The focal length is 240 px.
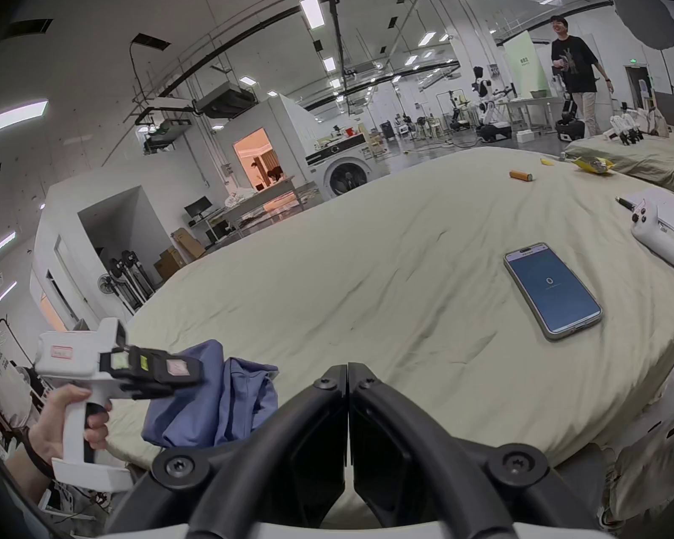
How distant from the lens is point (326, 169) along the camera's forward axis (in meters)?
2.08

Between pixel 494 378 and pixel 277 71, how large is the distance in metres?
10.14

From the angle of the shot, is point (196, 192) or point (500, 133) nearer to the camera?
point (500, 133)

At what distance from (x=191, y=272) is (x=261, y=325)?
0.97m

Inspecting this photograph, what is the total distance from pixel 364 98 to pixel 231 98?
435.8 cm

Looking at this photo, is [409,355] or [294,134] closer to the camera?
[409,355]

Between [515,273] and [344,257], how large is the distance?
34.3 centimetres

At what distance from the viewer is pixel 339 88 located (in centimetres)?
699.7

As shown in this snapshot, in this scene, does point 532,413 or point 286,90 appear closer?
point 532,413

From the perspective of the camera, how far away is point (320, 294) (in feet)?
1.42

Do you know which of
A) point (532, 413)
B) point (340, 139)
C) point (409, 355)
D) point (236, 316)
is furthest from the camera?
point (340, 139)

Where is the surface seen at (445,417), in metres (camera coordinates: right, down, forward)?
(0.092, 0.129, 0.169)

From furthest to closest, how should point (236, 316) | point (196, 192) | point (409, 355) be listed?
point (196, 192) → point (236, 316) → point (409, 355)

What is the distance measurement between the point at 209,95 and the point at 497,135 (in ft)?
21.70

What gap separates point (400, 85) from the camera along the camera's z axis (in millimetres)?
6329

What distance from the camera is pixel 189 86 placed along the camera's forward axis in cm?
465.8

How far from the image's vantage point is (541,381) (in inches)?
5.62

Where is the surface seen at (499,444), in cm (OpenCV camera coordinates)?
(12.3, 13.9, 12.5)

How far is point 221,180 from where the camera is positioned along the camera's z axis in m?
6.17

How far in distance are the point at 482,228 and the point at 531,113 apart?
6.22 m

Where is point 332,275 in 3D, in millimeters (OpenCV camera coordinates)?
(-8, 11, 474)

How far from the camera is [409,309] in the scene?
11.93 inches

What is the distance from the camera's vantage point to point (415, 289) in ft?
1.09
